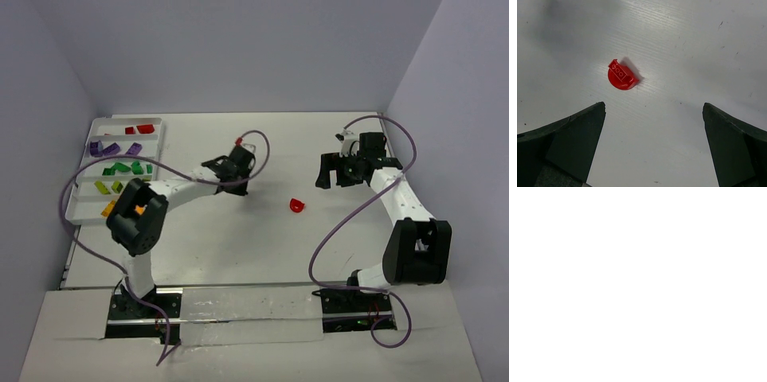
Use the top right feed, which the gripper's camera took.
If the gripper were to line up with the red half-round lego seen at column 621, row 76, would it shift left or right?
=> left
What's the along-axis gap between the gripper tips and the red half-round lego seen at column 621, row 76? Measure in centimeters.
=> approximately 9.5 centimeters
